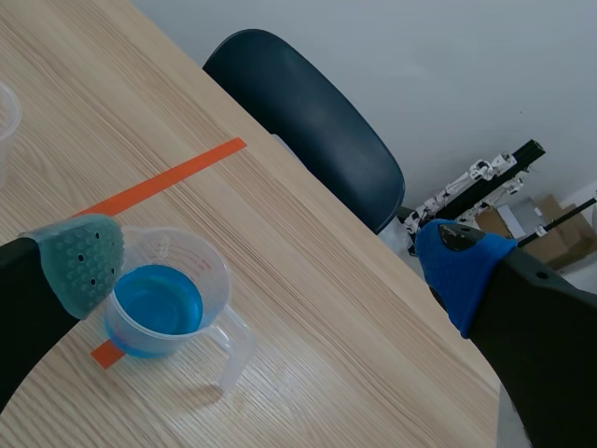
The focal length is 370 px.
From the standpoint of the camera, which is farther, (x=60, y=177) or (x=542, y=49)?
(x=542, y=49)

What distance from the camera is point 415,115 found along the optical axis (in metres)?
1.46

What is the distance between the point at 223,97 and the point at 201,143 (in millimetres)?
125

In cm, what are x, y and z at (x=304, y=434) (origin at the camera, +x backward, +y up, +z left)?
(-35.6, -20.9, 0.0)

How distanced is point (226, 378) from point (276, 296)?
0.368 ft

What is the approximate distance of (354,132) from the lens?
0.64m

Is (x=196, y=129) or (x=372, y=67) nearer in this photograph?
(x=196, y=129)

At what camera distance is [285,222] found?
19.88 inches

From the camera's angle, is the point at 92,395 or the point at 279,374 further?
the point at 279,374

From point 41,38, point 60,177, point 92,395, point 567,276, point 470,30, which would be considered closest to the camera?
point 92,395

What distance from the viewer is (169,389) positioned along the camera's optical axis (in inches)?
12.37

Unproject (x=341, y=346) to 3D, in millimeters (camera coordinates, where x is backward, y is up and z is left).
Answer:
(-440, -150, -45)

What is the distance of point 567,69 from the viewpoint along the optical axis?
1.37m

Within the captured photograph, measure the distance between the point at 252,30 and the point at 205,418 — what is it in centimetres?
60.7

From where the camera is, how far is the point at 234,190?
486 millimetres

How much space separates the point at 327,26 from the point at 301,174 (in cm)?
77.2

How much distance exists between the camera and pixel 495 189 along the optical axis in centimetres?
172.4

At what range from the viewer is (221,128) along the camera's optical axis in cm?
54.1

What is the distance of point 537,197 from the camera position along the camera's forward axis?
2.10 meters

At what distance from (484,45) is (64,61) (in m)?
1.29

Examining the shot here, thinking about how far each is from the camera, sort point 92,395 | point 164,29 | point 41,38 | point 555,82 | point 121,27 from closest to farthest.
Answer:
point 92,395 → point 41,38 → point 121,27 → point 164,29 → point 555,82

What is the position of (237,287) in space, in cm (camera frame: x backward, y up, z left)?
(-40.7, -7.3, 7.5)

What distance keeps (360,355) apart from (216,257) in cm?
23.6
